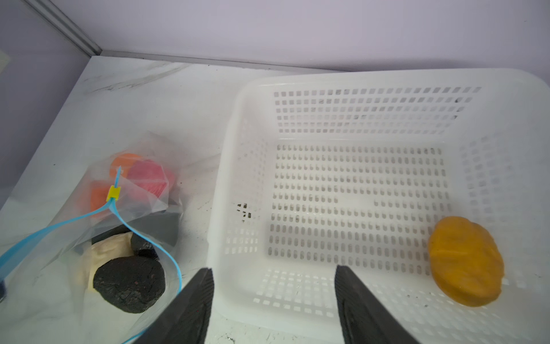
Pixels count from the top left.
Is pixel [424, 205] nearer the camera than the basket located at [387, 75], or is it the reverse? -> the basket located at [387, 75]
From the camera, how far is pixel [357, 100]? -> 267 mm
Tell me if pixel [318, 23] is beyond 730 mm from the camera. -> no
